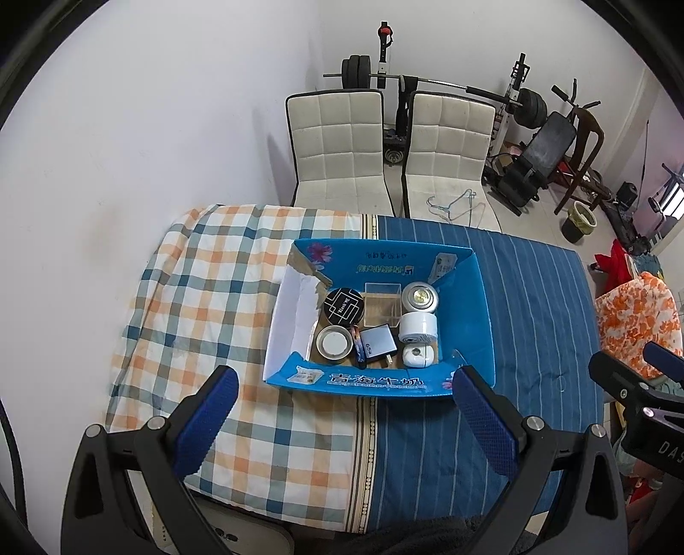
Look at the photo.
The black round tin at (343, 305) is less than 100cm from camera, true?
yes

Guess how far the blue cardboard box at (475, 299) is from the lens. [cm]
~39.4cm

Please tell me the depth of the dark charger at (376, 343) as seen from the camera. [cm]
~43.4cm

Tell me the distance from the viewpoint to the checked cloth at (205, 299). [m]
~0.513m

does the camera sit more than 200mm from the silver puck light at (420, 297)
yes

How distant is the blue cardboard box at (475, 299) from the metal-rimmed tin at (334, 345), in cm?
~24.8cm

